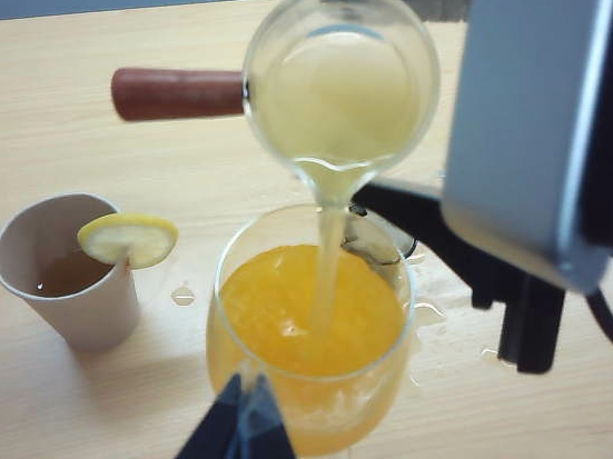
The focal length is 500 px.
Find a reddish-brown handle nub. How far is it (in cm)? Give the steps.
Pixel: (146, 92)
Endpoints: (111, 94), (241, 94)
Apparent size = 241 - 111 = 130 px
Actual size: about 4.4 cm
Distance = focal length * actual size / apparent size = 500 * 4.4 / 130 = 16.9 cm
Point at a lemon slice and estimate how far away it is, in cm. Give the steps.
Pixel: (144, 237)
Endpoints: (80, 230), (171, 247)
Apparent size = sqrt((171 - 80)^2 + (247 - 230)^2) = 93 px
Actual size: about 5.1 cm
Distance = focal length * actual size / apparent size = 500 * 5.1 / 93 = 27.4 cm
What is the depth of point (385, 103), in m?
0.160
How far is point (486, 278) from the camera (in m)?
0.163
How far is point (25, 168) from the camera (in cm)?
45.5
